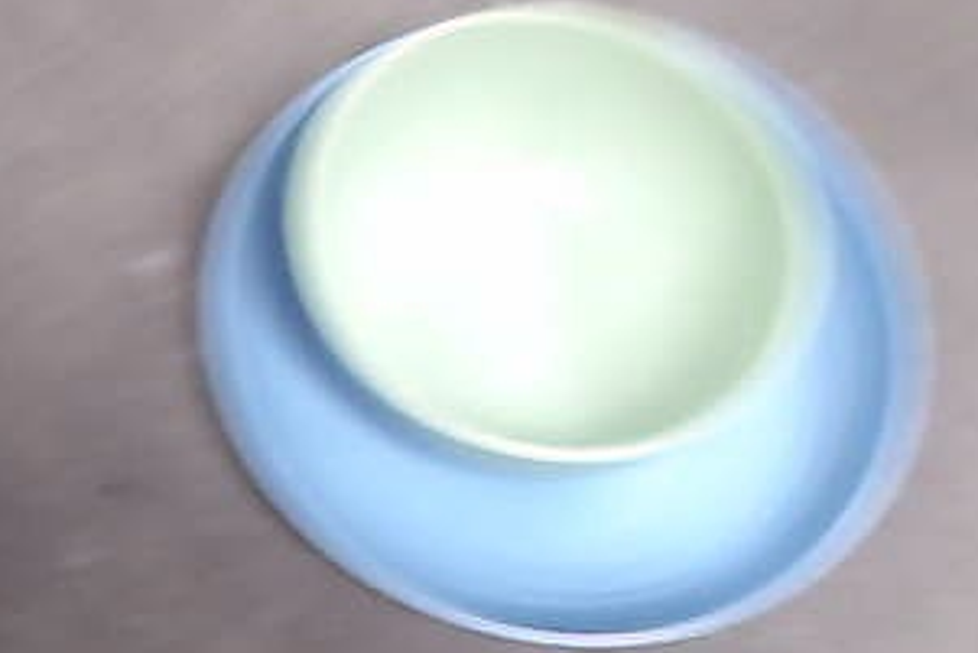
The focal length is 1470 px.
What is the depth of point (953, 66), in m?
0.517
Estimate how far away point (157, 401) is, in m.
0.407
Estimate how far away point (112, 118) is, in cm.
44.1
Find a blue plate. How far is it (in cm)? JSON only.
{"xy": [683, 540], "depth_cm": 41.7}
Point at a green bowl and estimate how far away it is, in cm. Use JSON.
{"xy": [560, 248], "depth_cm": 45.1}
